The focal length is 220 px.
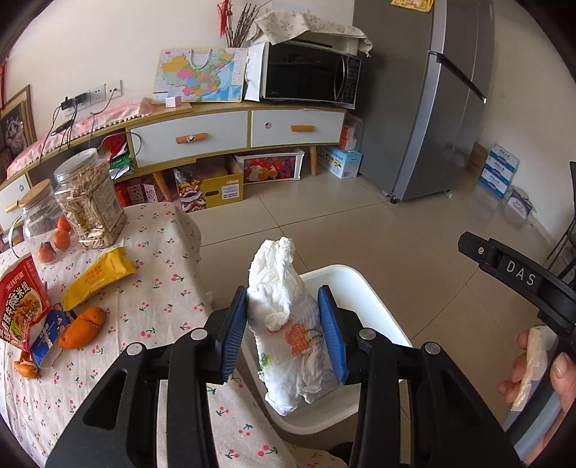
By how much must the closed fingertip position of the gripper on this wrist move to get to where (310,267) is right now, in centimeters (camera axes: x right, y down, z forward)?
(8.8, 5.9, 58.2)

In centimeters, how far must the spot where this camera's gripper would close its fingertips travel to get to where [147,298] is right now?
20.5

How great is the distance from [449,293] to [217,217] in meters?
0.96

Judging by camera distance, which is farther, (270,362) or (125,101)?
(125,101)

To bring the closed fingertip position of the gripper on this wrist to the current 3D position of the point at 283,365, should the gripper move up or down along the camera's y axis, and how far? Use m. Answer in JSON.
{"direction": "down", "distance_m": 0.028}

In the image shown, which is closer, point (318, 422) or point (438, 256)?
point (318, 422)

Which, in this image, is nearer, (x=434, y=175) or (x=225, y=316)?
(x=225, y=316)

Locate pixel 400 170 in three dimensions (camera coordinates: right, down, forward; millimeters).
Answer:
(575, -331, 947)

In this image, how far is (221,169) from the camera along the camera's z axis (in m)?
1.00

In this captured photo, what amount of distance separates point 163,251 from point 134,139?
0.63 m

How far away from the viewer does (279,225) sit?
84.8 centimetres

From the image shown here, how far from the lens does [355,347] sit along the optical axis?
0.07m

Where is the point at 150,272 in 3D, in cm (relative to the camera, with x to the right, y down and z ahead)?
(-18.4, 4.7, 26.5)

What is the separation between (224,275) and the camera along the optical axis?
0.65 metres

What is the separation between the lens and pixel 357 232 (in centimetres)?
86.1

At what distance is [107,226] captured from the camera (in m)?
0.27

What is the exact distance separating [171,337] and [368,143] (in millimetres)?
1221

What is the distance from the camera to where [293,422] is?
196 millimetres

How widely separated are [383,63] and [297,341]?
4.028 ft

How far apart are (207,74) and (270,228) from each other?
74.5cm

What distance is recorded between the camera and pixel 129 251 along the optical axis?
0.919ft

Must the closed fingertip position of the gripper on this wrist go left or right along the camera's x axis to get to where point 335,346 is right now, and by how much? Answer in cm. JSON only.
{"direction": "right", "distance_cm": 2.1}

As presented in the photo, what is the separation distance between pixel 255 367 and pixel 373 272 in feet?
1.91

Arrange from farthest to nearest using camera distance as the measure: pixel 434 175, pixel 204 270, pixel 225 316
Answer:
pixel 434 175 > pixel 204 270 > pixel 225 316

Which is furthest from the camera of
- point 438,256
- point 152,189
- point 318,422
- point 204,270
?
point 152,189

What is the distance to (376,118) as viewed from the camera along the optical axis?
95.5 cm

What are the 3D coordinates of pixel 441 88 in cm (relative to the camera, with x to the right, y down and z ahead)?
(68.1, -64.9, 60.4)
